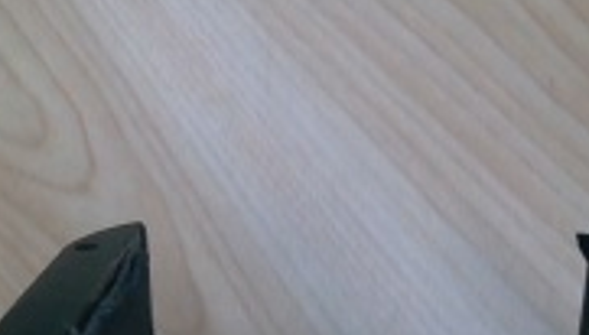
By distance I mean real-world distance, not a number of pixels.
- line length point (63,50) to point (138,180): 3.5 centimeters
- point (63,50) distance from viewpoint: 15.4 centimeters
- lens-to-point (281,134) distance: 15.2 centimeters
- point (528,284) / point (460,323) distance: 1.8 centimeters
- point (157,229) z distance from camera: 13.8 centimeters
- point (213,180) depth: 14.5 centimeters
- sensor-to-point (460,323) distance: 13.8 centimeters
